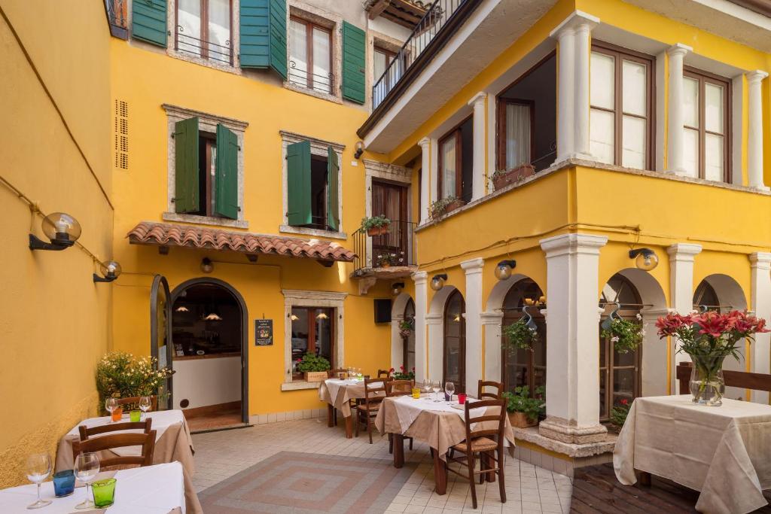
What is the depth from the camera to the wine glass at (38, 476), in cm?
252.0
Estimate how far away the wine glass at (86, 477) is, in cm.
267.4
